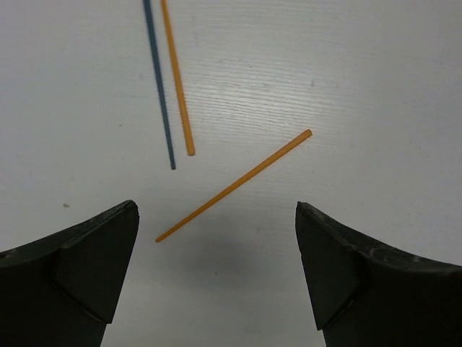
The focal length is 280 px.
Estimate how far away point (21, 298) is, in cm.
6.5
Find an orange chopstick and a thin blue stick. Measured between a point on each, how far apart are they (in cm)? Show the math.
Orange chopstick: pixel (307, 133), depth ≈ 27.3 cm
Thin blue stick: pixel (151, 32), depth ≈ 27.1 cm
Difference across the image ≈ 17.8 cm
Depth difference = 27.3 - 27.1 = 0.2 cm
Straight-line distance = √(difference across the image² + depth difference²) = √(17.8² + 0.2²) = 17.8 cm
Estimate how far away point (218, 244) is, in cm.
28.7
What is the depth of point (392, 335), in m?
0.066
